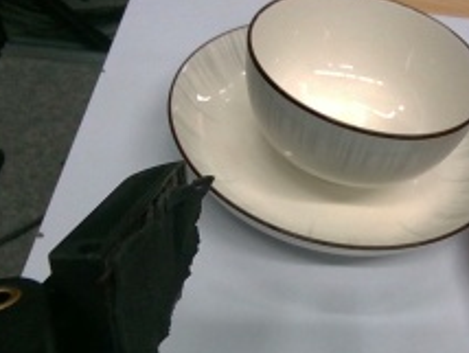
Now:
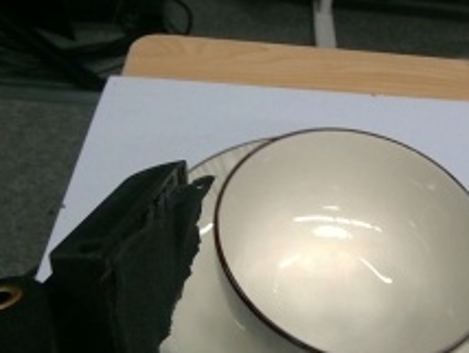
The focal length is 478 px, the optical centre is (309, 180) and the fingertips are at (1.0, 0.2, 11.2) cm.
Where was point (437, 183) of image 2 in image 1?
[437, 35]
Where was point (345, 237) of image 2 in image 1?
[355, 88]
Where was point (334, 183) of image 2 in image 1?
[347, 40]
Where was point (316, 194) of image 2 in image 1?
[331, 50]
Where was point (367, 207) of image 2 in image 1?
[375, 63]
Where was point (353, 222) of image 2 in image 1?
[363, 78]
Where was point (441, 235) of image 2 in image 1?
[439, 81]
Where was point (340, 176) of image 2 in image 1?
[352, 34]
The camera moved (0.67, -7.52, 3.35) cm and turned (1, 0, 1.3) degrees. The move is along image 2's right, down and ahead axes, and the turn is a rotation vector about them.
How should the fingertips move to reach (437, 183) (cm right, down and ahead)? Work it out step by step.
Same point in image 1: (437, 35)
Lens distortion: small
Without the rotation = (437, 35) rotated by (-1, 0, -1.3) degrees = (433, 41)
Disparity in y = 41 - 183 = -142 px
Pixels from centre = 41 - 180 = -139 px
Depth = (focal length * move down - pixels from centre * move ahead) / disparity = (478 * (-7.52) - (-139) * 3.35) / (-142) = (-3594.56 - (-465.65)) / (-142) = -3128.91 / (-142) = 22.0 cm
Right of the camera = (x - centre x) * depth / focal length = (437 - 309) * 22.0 / 478 = 5.9 cm
Down from the camera = (y - centre y) * depth / focal length = (183 - 180) * 22.0 / 478 = 0.1 cm
Offset = (right, down, depth) - fingertips = (5.9, 0.1, 22.0) - (1.0, 0.2, 11.2) = (4.9, -0.1, 10.8) cm
Is that point where the fingertips would close? no
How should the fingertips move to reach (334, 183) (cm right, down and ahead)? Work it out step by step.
Same point in image 1: (347, 40)
Lens distortion: small
Without the rotation = (347, 40) rotated by (-1, 0, -1.3) degrees = (344, 48)
Disparity in y = 48 - 183 = -135 px
Pixels from centre = 48 - 180 = -132 px
Depth = (focal length * move down - pixels from centre * move ahead) / disparity = (478 * (-7.52) - (-132) * 3.35) / (-135) = (-3594.56 - (-442.2)) / (-135) = -3152.36 / (-135) = 23.4 cm
Right of the camera = (x - centre x) * depth / focal length = (334 - 309) * 23.4 / 478 = 1.2 cm
Down from the camera = (y - centre y) * depth / focal length = (183 - 180) * 23.4 / 478 = 0.1 cm
Offset = (right, down, depth) - fingertips = (1.2, 0.1, 23.4) - (1.0, 0.2, 11.2) = (0.2, -0.1, 12.2) cm
Is that point where the fingertips would close? no
